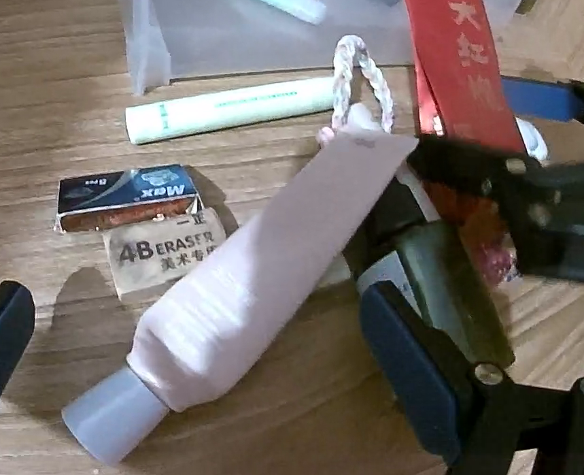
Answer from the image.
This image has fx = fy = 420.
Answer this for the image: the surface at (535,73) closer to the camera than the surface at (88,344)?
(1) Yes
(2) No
2
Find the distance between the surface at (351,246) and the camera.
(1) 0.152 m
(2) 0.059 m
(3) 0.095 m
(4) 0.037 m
1
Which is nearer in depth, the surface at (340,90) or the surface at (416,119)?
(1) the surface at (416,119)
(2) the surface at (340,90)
2
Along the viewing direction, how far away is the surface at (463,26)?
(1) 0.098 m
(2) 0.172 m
2
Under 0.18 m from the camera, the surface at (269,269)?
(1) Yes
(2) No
1
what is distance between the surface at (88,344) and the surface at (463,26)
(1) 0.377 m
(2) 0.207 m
2
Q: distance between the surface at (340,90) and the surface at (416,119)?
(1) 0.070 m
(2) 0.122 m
1
